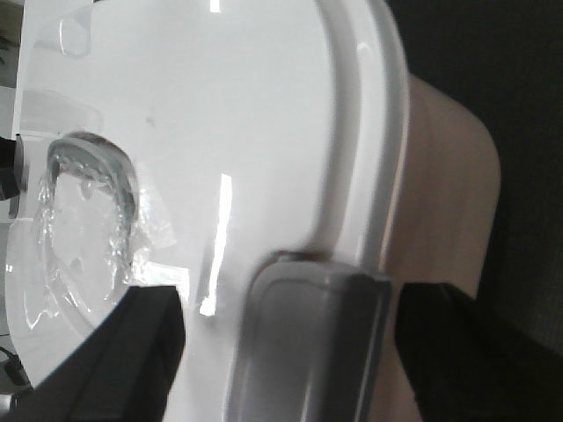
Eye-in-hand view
From the grey latch seen at 317,344, how far is pixel 456,323? Close to 2.9 centimetres.
Next, the distance between pixel 218,62 and pixel 346,269. My estimate is 7.8 centimetres.
Work out how far pixel 89,290 is from the camera's viewpoint. It's roughly 21.7 centimetres from the lens.
Let me check the distance from pixel 266,321 to pixel 89,290. I get 14.6 centimetres.
